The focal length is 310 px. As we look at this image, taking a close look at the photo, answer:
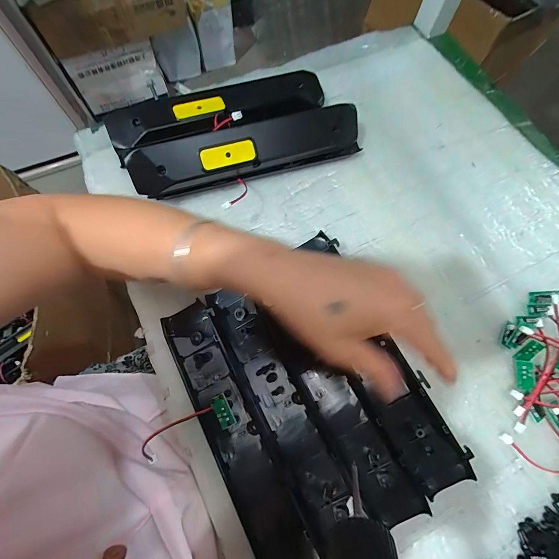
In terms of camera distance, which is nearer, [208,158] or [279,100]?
[208,158]

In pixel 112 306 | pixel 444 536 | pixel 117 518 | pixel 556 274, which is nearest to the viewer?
pixel 117 518

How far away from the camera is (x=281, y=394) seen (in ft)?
1.02

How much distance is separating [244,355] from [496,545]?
0.29 m

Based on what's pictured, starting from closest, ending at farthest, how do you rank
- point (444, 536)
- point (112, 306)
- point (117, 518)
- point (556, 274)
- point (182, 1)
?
1. point (117, 518)
2. point (444, 536)
3. point (556, 274)
4. point (112, 306)
5. point (182, 1)

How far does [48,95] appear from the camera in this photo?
3.515 ft

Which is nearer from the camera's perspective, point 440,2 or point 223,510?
point 223,510

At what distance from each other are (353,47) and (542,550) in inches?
25.59

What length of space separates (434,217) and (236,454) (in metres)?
0.35

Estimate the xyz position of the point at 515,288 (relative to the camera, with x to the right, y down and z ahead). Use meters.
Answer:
(0.277, 0.010, 0.359)

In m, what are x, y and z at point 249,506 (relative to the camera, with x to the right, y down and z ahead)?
(-0.027, 0.209, 0.281)

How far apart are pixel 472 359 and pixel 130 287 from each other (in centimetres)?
38.1

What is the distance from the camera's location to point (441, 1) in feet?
1.52

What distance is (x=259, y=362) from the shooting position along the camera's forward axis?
32.1 cm

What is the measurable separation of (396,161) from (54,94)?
1.25m

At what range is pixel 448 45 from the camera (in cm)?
48.7

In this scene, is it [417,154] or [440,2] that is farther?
[440,2]

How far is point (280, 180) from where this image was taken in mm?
395

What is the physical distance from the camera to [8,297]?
207mm

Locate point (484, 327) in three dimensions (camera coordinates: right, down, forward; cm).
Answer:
(22.9, 5.3, 34.2)

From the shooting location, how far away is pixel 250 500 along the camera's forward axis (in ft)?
0.93

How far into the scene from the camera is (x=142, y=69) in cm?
129.4

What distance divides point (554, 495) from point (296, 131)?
0.46m
